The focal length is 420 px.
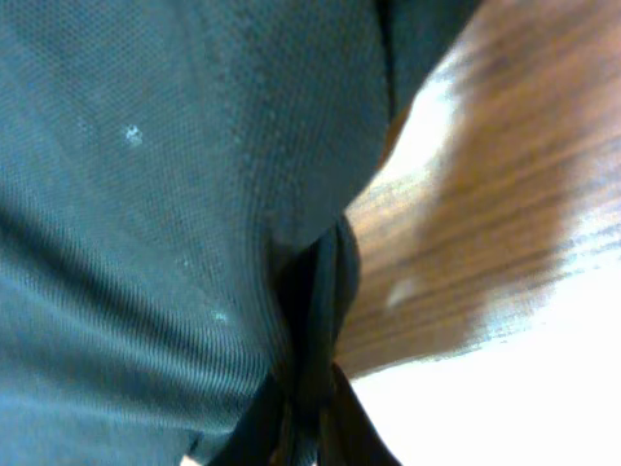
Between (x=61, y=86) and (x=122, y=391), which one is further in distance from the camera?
(x=122, y=391)

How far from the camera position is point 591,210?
0.07 metres

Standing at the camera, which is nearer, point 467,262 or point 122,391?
point 467,262

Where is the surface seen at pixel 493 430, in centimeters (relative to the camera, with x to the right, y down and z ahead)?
(4.2, 4.5, 9.6)

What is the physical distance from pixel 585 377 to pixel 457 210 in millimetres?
44

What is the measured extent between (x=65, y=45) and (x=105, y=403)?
9.7cm

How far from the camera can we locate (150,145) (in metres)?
0.08

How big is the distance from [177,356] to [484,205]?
0.08 meters

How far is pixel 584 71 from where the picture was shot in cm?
6.3

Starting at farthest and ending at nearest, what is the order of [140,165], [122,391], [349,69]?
[122,391], [140,165], [349,69]

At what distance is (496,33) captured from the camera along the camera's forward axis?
64 mm

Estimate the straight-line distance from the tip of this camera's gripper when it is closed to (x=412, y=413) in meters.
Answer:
0.03

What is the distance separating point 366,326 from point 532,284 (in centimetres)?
3.4

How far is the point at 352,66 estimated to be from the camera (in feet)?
0.21

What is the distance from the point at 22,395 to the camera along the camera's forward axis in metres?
0.13

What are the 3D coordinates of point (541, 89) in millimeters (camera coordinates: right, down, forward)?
(36, -22, 66)

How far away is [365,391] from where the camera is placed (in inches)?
3.99

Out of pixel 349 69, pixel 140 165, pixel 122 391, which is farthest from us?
pixel 122 391

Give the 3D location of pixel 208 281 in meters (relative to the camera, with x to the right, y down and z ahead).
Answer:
(-0.022, 0.011, 0.092)

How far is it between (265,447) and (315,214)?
40 millimetres

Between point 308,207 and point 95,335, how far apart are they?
7.4cm

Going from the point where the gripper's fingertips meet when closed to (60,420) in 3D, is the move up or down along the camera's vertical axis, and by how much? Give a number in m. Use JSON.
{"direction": "down", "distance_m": 0.028}

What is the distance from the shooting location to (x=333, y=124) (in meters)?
0.07

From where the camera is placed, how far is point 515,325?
0.274 feet

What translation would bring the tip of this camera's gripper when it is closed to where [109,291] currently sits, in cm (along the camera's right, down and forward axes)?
(-4.9, -2.0, 1.0)

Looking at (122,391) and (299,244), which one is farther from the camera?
(122,391)

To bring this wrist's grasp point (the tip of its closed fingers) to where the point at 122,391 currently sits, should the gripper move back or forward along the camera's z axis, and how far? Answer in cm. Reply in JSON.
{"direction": "forward", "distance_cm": 2.3}
